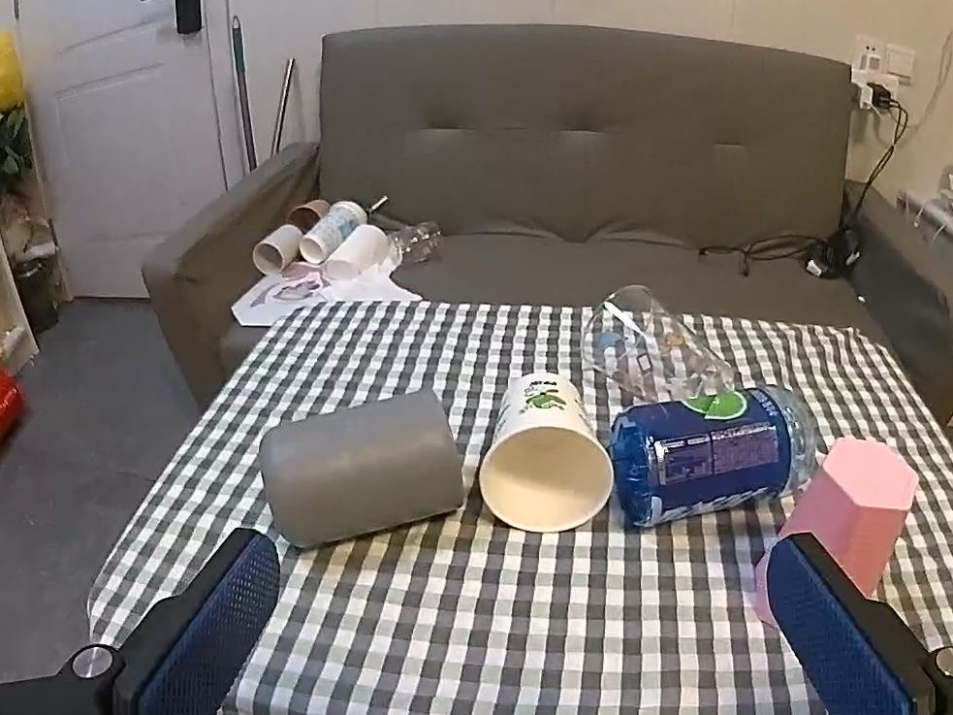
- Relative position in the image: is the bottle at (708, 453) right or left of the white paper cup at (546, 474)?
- Right.
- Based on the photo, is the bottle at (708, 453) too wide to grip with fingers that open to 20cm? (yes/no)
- No.
